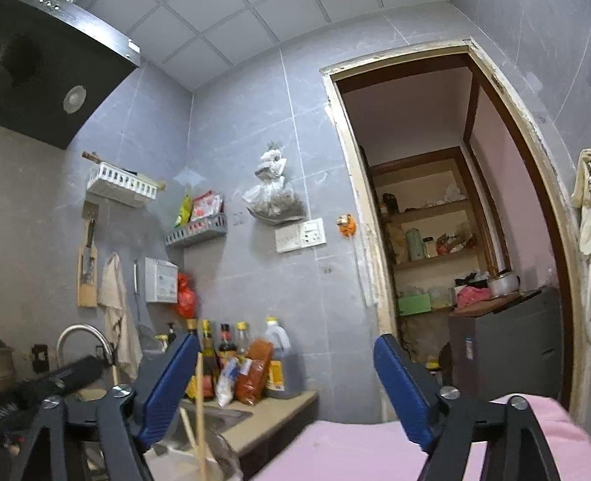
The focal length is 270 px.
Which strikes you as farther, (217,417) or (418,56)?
(418,56)

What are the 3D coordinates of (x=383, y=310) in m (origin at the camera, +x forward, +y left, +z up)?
(0.745, -0.260, -0.200)

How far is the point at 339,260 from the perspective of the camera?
825 mm

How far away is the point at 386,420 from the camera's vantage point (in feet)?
2.123

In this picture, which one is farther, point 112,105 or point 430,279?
point 430,279

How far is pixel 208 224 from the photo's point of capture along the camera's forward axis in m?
0.933

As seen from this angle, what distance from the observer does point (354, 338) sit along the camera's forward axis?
75.2cm

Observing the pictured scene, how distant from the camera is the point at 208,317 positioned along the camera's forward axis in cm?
98.0

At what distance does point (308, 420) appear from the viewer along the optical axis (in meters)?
0.724

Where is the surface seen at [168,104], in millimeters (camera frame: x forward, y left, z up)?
(1182, 650, 732)

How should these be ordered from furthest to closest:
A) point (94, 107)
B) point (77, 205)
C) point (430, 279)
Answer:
point (430, 279)
point (77, 205)
point (94, 107)

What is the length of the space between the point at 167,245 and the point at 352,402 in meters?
0.901

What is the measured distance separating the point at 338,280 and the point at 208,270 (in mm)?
521

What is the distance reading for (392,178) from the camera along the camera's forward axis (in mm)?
2130

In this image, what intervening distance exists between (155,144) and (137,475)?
128.3cm

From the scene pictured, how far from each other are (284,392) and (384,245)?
0.560 m

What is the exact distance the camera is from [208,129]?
122.7 cm

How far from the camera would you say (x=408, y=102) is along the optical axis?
1.652 metres

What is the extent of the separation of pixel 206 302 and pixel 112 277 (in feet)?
1.288

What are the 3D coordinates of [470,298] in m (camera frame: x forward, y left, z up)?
(1.465, -1.147, -0.351)

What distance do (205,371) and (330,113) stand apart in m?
1.011

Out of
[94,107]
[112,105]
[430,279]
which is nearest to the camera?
[94,107]
